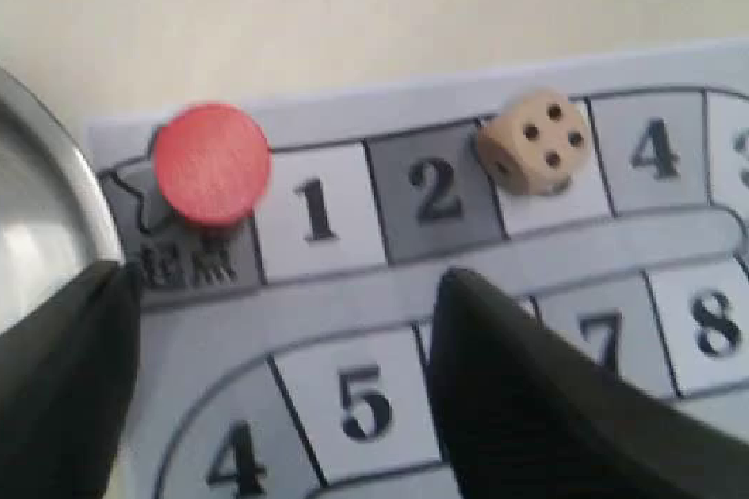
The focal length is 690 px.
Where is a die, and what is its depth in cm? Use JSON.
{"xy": [531, 148], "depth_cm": 23.7}
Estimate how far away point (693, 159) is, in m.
0.275
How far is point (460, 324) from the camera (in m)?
0.104
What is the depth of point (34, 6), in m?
0.252
